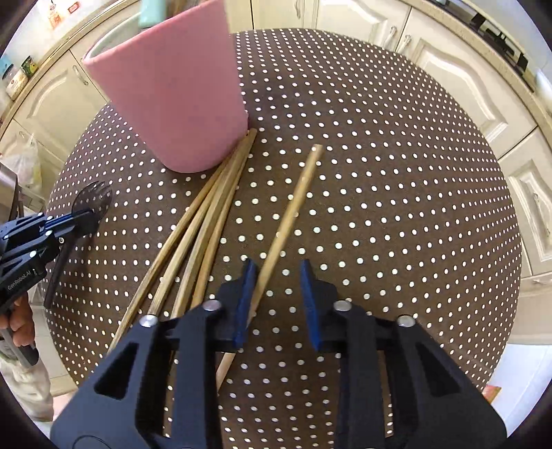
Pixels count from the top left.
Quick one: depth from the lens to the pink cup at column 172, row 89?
Approximately 7.1 cm
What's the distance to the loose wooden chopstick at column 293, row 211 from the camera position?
Approximately 12.9 cm
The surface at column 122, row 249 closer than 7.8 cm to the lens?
Nope
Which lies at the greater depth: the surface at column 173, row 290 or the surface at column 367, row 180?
The surface at column 367, row 180
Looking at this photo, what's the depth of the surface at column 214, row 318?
Approximately 6.7 cm
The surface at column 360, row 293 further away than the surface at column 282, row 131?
Nope
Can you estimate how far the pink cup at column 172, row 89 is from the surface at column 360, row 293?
Approximately 14.3 cm
